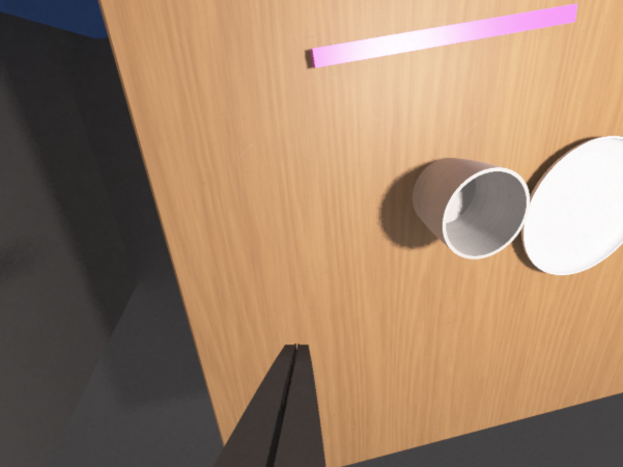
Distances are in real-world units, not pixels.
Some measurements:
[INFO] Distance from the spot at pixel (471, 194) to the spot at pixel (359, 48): 16.8cm
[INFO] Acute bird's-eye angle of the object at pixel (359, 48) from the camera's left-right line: 10°
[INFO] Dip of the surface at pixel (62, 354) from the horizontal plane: 90°
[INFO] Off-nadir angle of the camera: 24°
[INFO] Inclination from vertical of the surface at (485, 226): 4°
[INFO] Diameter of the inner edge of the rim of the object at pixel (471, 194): 7.0cm
